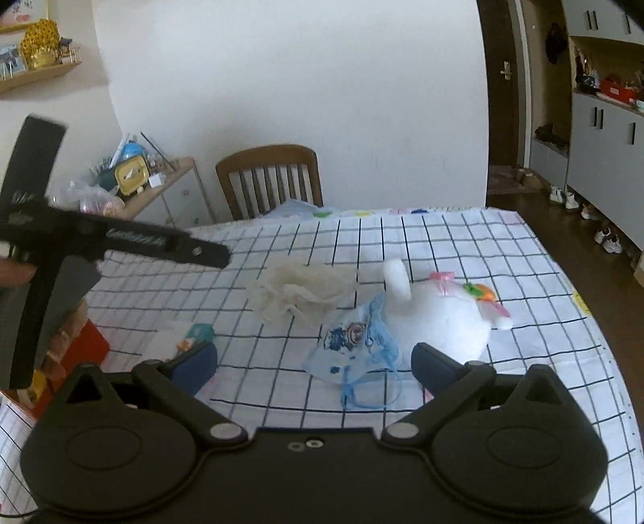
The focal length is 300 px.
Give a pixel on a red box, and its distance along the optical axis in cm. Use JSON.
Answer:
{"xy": [81, 347], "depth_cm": 32.5}

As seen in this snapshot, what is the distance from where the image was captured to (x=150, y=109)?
1.041 m

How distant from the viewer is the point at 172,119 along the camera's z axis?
3.545ft

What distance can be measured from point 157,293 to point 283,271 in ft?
0.874

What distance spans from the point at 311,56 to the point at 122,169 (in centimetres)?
84.1

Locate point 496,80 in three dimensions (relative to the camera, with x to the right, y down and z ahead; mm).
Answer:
(1661, -1805, 1957)

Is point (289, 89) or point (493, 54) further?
point (493, 54)

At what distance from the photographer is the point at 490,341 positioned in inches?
11.22

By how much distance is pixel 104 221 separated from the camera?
133mm

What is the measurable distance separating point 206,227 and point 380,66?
0.875m

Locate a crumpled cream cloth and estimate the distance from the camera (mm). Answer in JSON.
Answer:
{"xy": [302, 290], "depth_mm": 354}

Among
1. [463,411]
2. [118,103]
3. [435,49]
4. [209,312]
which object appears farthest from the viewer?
[118,103]

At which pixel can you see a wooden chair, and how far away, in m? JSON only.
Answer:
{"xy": [270, 177], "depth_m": 1.198}

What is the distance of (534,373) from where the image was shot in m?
0.071

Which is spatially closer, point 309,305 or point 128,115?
point 309,305

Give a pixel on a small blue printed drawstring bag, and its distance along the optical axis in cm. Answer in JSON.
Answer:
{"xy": [354, 347], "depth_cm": 31.3}

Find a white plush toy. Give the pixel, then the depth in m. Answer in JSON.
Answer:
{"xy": [439, 310], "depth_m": 0.237}

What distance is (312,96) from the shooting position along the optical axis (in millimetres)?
1012

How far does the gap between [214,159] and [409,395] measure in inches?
49.18

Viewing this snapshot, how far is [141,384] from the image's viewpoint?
0.071m

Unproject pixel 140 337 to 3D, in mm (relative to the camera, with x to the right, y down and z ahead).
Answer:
(-270, 96, 394)

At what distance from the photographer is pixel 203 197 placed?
1273 mm
